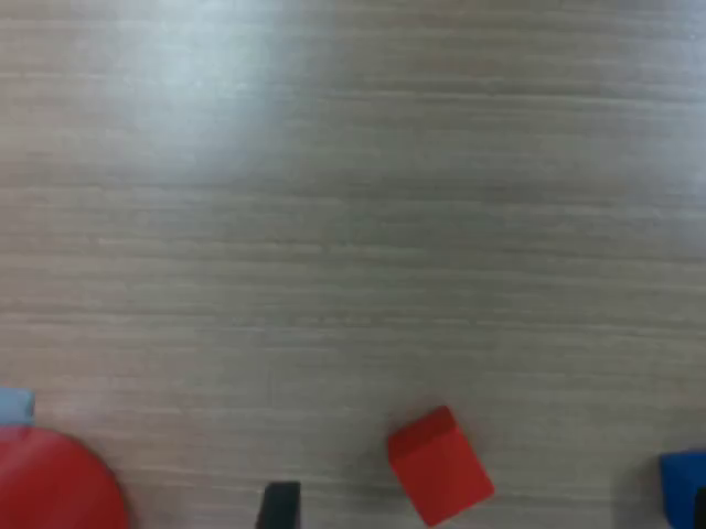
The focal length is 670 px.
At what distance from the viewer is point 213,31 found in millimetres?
231

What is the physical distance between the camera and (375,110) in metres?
0.233

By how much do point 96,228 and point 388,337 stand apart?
110 mm

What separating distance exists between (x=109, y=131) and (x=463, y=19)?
0.418 ft

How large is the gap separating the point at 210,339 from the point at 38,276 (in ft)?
0.211

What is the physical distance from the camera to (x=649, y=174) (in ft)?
0.770

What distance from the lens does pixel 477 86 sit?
233 mm

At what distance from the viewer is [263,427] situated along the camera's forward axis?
0.245 meters

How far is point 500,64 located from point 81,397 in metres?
0.189

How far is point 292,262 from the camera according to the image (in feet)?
0.783

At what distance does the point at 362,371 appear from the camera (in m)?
0.242

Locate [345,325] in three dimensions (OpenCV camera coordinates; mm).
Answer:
(-2, 21, 241)

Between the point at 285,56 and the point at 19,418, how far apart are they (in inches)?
6.28

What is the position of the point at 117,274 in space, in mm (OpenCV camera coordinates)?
(-83, 3, 240)

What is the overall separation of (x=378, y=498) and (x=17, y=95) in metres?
0.191

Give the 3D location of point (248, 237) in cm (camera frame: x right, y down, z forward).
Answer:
(-3.7, -1.0, 23.8)

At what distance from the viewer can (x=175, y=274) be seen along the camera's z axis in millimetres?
240

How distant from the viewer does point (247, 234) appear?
0.781 ft
